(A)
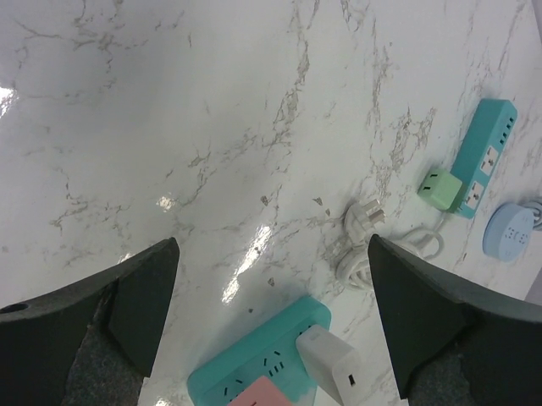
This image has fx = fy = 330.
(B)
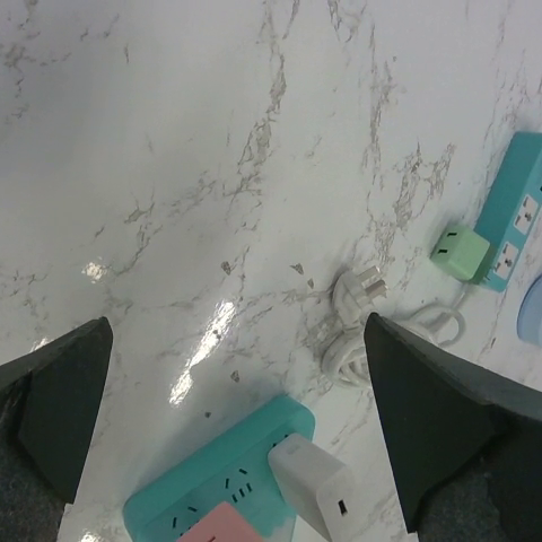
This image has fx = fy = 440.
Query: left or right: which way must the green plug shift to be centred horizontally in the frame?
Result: left
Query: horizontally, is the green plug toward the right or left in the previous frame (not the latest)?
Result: right
